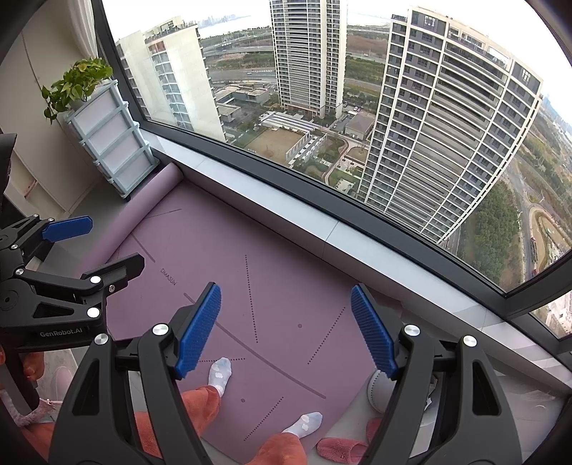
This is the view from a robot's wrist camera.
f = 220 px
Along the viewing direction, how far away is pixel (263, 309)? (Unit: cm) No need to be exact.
84
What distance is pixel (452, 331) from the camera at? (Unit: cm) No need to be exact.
67
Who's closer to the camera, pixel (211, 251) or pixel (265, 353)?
pixel (265, 353)
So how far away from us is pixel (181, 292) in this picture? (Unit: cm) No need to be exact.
89
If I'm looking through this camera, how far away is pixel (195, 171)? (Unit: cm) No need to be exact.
106
